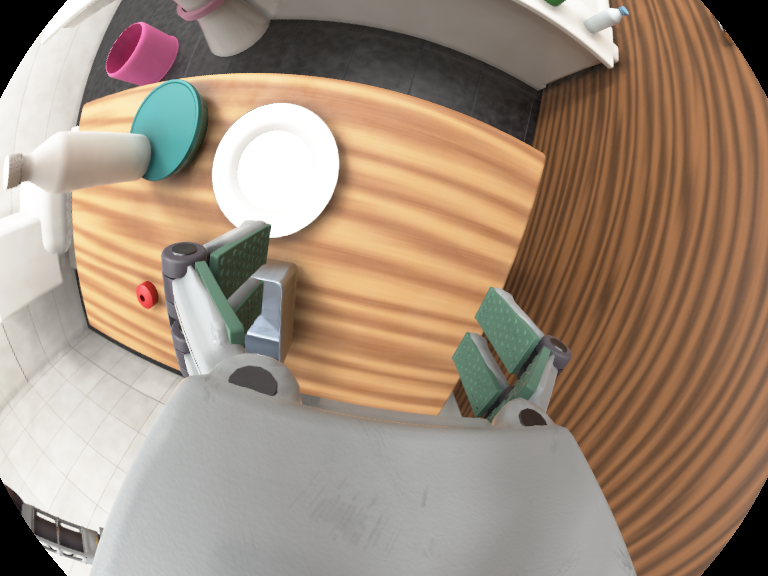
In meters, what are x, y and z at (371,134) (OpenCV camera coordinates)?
(-0.017, -0.205, 0.303)

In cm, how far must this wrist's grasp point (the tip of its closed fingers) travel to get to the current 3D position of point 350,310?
27.8

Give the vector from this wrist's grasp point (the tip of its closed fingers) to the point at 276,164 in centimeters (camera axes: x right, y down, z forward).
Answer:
(-14.2, -17.5, 17.6)

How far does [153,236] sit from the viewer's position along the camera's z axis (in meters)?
0.326

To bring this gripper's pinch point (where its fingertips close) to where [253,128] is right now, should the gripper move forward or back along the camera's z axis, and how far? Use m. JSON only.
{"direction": "forward", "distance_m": 0.144}

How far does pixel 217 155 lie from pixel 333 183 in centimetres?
18.1

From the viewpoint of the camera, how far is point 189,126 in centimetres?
23.7

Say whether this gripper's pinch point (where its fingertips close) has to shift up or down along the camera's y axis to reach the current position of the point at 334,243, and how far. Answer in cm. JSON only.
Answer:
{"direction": "up", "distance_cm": 6.9}

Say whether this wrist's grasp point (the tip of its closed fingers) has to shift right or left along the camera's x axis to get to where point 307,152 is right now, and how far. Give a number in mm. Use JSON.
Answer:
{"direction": "left", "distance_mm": 97}

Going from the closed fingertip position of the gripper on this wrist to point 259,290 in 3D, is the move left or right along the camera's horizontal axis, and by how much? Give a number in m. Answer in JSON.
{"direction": "left", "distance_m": 0.056}

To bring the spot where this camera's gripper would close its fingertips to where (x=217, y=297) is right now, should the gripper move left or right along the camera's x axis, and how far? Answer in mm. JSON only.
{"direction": "left", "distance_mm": 34}

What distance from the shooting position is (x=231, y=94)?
25.7 centimetres

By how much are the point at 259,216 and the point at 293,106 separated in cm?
15.9

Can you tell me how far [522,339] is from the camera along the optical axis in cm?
9.4

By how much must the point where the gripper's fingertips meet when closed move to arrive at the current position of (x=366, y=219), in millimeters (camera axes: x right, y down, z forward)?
(-19, -101, 219)

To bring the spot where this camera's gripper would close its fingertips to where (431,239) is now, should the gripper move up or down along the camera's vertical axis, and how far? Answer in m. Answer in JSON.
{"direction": "up", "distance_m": 0.076}

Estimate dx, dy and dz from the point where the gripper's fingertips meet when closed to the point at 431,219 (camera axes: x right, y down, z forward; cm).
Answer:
(7.3, -10.3, 22.4)

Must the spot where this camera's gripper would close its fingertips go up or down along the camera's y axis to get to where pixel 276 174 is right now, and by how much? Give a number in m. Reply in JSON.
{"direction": "up", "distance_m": 0.162}

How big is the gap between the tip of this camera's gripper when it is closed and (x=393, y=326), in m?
0.294

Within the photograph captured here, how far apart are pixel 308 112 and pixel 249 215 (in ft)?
0.532
